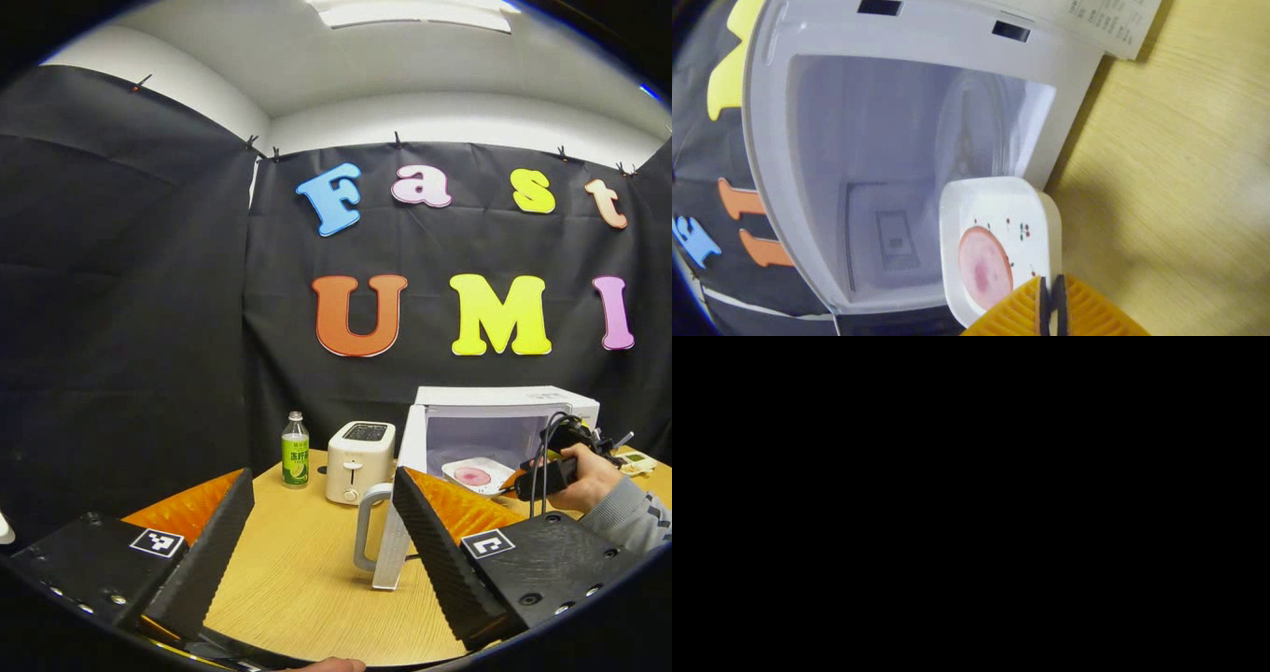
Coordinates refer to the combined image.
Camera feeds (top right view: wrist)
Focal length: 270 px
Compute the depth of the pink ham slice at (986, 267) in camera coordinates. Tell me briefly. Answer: About 220 mm from the camera.
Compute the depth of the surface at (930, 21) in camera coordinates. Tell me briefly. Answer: About 113 mm from the camera.
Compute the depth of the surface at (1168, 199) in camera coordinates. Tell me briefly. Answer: About 135 mm from the camera.
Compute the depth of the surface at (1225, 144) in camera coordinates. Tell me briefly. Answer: About 97 mm from the camera.
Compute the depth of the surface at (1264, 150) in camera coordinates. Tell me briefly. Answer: About 73 mm from the camera.
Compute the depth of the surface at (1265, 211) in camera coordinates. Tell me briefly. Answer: About 71 mm from the camera.
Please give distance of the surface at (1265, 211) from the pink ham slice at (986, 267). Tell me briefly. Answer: Best guess: 217 mm.
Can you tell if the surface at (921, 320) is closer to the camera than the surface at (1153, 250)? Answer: no
